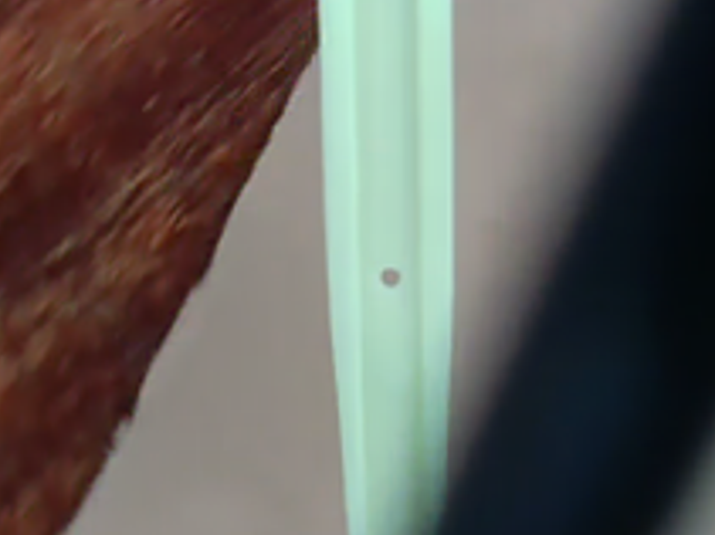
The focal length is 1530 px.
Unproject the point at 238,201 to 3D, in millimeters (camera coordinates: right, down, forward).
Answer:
(-27, -15, 350)

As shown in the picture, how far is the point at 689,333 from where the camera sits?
35.3 centimetres

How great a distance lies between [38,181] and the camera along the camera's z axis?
0.349 m

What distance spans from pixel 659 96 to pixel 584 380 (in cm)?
6.8

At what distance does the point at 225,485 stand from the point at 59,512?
38mm

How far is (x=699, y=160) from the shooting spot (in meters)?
0.353

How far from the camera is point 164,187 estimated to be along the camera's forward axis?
350mm

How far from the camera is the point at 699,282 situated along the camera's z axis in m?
0.353

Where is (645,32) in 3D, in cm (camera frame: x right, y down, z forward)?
(6.7, -5.5, 35.2)

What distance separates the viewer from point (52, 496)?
1.146 ft

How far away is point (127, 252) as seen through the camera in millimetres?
350

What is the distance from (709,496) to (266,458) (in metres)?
0.103

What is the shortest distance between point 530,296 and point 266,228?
6.3cm

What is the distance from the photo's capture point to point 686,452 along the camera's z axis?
0.352 metres

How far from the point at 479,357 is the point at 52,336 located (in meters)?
0.097

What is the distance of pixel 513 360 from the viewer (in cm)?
35.0

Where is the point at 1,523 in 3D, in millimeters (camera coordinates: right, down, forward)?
(-80, 57, 349)
